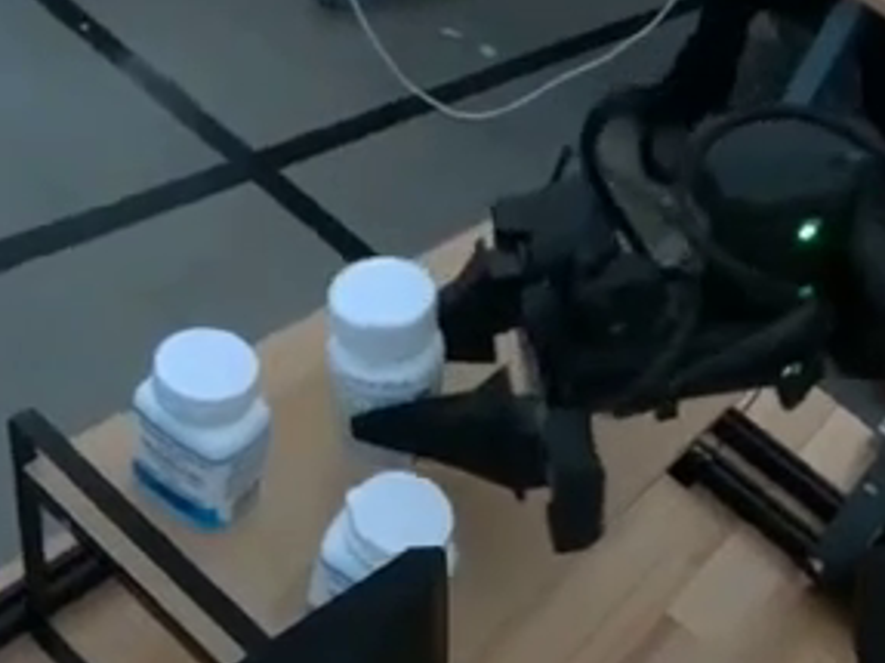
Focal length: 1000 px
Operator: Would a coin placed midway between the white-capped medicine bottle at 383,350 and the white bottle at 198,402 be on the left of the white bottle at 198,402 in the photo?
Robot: no
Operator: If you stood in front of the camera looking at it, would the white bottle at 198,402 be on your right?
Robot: yes
